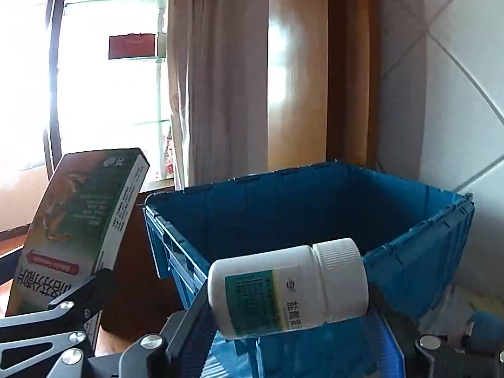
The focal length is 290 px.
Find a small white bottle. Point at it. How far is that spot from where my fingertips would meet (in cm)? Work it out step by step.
Where the fingertips would meet: pixel (290, 292), depth: about 12.9 cm
Small white bottle: pixel (297, 287), depth: about 9.6 cm
Forward = object depth - fingertip depth = 9.6 - 12.9 = -3.3 cm
Right of the fingertips: about 0.2 cm
Down from the fingertips: about -1.1 cm
Total distance = sqrt(forward^2 + right^2 + down^2) = sqrt((-3.3)^2 + 0.2^2 + (-1.1)^2) = 3.5 cm
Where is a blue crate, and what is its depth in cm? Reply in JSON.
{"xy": [284, 216], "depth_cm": 71.3}
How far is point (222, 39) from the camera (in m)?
1.366
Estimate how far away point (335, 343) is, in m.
0.275
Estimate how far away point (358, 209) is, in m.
0.814
